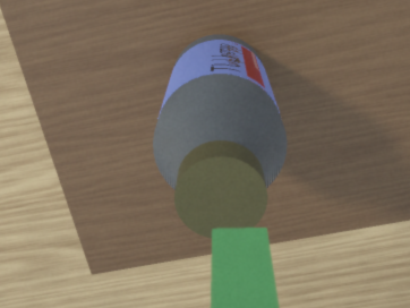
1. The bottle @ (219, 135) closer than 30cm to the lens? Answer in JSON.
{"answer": true}
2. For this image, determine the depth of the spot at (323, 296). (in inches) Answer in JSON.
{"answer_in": 14}
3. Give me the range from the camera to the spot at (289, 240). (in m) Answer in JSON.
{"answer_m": 0.33}
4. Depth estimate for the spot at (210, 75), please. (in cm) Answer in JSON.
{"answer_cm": 20}
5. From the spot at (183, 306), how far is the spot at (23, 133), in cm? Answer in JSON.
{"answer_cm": 16}
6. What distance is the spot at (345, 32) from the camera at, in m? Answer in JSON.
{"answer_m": 0.27}
